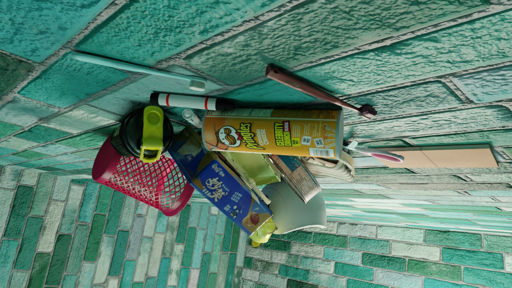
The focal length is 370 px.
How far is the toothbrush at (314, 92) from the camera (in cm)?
48.8
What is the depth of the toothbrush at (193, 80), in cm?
50.0
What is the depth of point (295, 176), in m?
0.770
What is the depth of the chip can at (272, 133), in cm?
58.6
